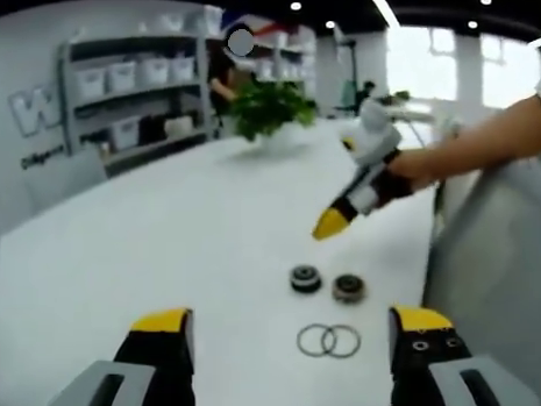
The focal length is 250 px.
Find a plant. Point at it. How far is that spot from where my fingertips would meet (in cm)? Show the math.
Where the fingertips would meet: at (292, 311), depth: about 11.6 cm
Plant: at (263, 107), depth: about 87.1 cm
Forward = object depth - fingertip depth = 87.1 - 11.6 = 75.5 cm
Right of the fingertips: about -8.4 cm
Down from the fingertips: about -38.4 cm
Straight-line distance = sqrt(forward^2 + right^2 + down^2) = sqrt(75.5^2 + (-8.4)^2 + (-38.4)^2) = 85.1 cm
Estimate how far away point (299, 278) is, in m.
0.315
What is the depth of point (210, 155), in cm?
110.7
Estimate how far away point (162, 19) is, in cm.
175.7
